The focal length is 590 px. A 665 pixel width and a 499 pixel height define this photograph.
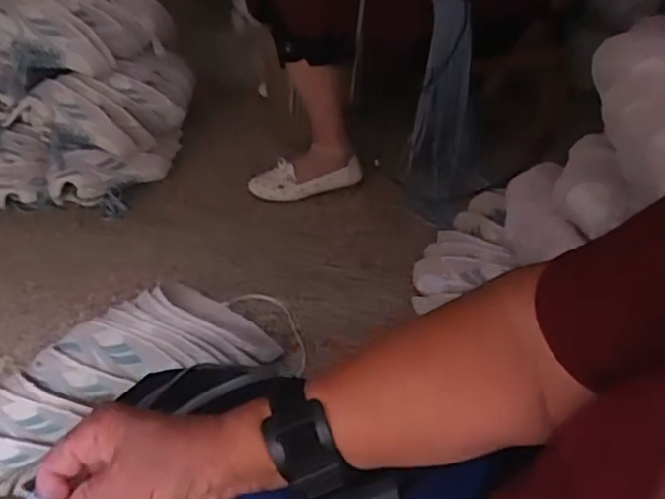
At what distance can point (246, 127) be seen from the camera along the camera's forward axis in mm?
1402

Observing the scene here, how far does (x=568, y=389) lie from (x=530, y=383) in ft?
0.062

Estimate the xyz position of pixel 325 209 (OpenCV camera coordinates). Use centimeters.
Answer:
(-1.6, -8.3, 121.4)

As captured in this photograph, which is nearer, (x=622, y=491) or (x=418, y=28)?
(x=622, y=491)

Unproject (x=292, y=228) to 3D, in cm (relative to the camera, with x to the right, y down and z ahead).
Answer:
(-8.1, -4.4, 118.7)

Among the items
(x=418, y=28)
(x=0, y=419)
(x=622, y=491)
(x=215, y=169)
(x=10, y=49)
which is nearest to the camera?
(x=622, y=491)

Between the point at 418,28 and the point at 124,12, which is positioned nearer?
the point at 418,28

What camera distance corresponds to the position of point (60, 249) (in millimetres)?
1134

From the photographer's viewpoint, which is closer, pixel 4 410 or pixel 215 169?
pixel 4 410

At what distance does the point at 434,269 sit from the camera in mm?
1001

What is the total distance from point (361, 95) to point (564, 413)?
0.965 m

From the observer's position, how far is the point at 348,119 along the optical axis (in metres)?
1.252

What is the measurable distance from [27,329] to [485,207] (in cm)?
83.3

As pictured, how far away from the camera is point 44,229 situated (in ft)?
3.851

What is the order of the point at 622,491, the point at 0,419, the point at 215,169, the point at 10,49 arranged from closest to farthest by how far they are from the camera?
the point at 622,491
the point at 0,419
the point at 10,49
the point at 215,169

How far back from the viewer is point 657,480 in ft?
0.698

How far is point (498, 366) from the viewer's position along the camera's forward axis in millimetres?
330

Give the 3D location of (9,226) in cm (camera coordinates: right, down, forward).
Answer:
(-66.6, -4.8, 118.7)

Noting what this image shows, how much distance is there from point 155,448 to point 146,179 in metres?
0.990

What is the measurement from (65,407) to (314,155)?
27.22 inches

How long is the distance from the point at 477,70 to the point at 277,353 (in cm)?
63.3

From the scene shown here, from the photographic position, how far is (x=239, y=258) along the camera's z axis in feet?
3.672

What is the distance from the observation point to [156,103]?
48.29 inches
